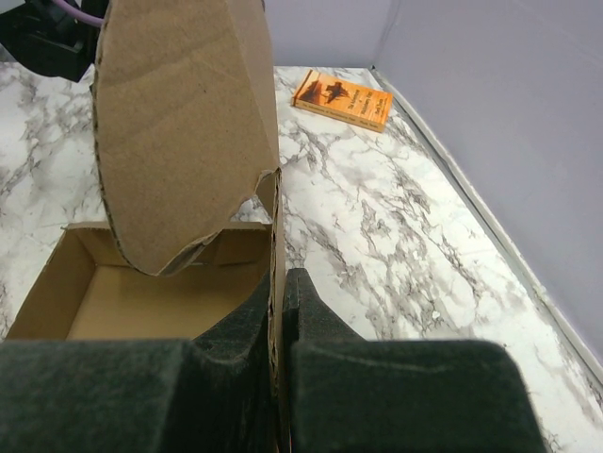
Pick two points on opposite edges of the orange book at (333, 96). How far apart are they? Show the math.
Physical span: about 17.1 cm
Edges: (299, 86), (387, 114)
Apparent span = sqrt((387 - 299)^2 + (114 - 86)^2) = 92 px
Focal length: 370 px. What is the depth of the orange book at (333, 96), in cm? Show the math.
Distance = focal length * physical span / apparent span = 370 * 17.1 / 92 = 68.8 cm
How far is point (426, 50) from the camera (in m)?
0.696
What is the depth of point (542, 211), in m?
0.497
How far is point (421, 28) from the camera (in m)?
0.701
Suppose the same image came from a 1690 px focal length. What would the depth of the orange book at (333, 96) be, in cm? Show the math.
Distance = focal length * physical span / apparent span = 1690 * 17.1 / 92 = 314.1 cm
